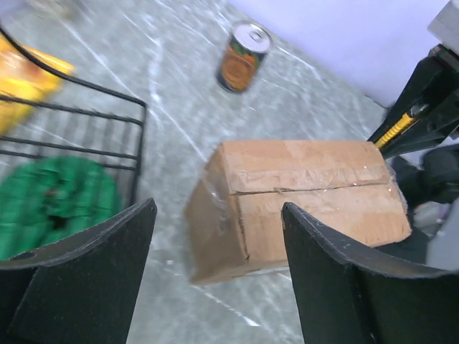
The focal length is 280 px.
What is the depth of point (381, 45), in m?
0.65
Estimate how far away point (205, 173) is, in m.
0.26
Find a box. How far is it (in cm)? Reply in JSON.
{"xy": [340, 180], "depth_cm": 24.6}
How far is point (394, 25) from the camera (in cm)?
61.3
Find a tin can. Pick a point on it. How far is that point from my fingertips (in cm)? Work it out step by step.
Where the fingertips would meet: pixel (217, 207), depth ≈ 14.9 cm
Tin can: pixel (249, 44), depth ≈ 47.0 cm
Ahead = object depth − fingertip depth = 47.0 − 14.9 = 32.1 cm
Right of the fingertips ≈ 4.1 cm
Down from the fingertips ≈ -23.5 cm
Total distance = √(ahead² + right² + down²) = √(32.1² + 4.1² + (-23.5)²) = 40.0 cm
